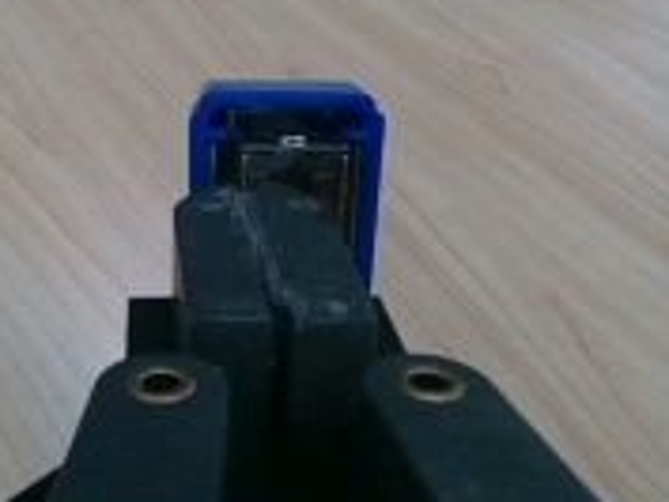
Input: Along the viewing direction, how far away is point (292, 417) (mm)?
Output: Around 80 mm.
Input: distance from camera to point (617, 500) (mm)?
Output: About 212 mm.
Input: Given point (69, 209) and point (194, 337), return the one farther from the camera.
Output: Farther: point (69, 209)
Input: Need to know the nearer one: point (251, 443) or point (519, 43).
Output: Point (251, 443) is closer.
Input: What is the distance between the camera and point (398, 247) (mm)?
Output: I'd estimate 249 mm.
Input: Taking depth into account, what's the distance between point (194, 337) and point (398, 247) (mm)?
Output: About 173 mm apart.
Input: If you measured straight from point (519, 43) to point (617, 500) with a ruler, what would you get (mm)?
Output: The distance is about 171 mm.
